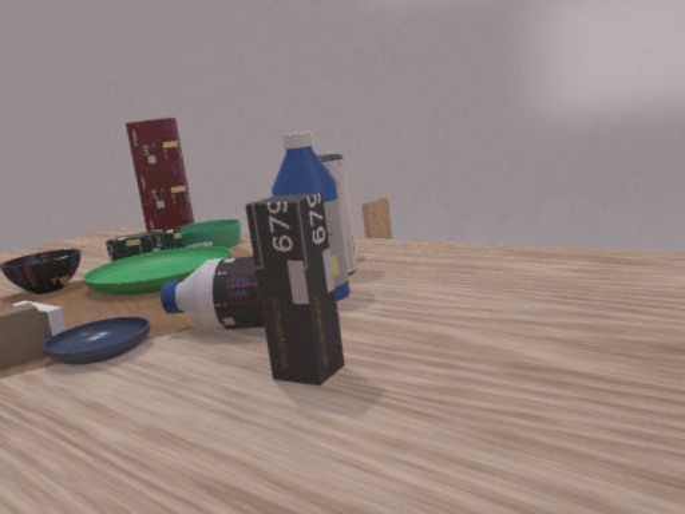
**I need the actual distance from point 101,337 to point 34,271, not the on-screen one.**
about 25.0 cm

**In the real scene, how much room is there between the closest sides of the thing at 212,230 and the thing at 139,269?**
about 5.2 cm

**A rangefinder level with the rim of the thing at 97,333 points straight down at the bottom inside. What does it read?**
about 1.4 cm

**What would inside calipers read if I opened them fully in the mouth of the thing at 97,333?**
about 8.4 cm

